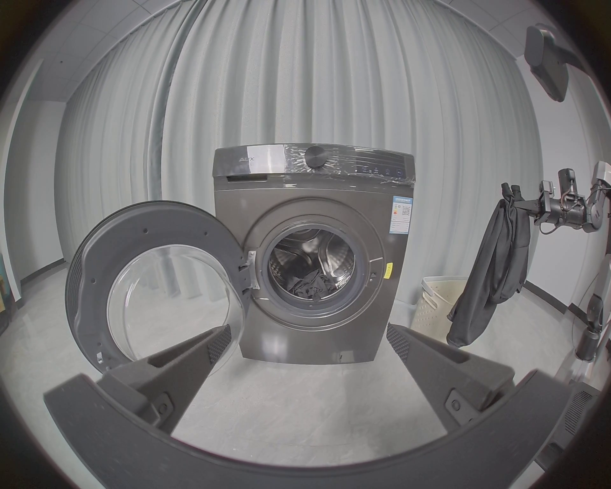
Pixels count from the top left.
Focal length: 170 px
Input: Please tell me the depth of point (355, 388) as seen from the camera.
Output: The depth is 511 mm.
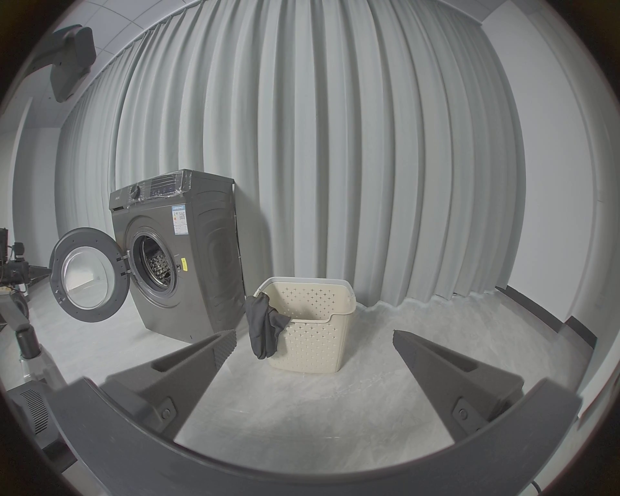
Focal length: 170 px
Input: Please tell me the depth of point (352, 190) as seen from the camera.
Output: The depth is 868 mm.
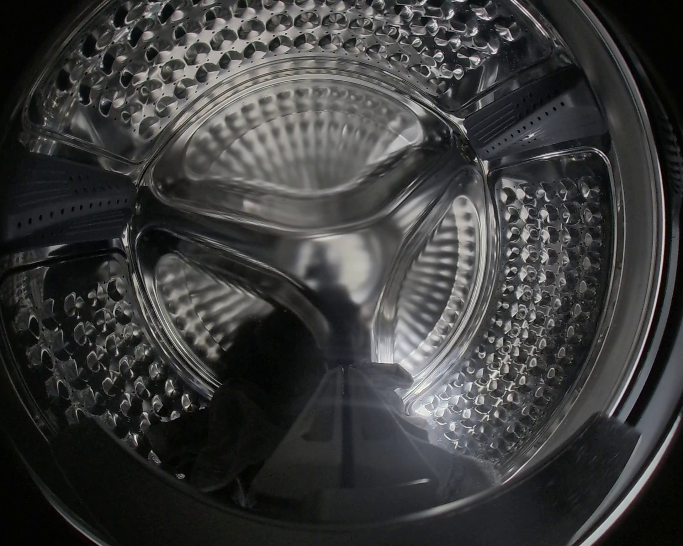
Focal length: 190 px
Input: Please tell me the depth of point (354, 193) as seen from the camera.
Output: The depth is 172 mm.
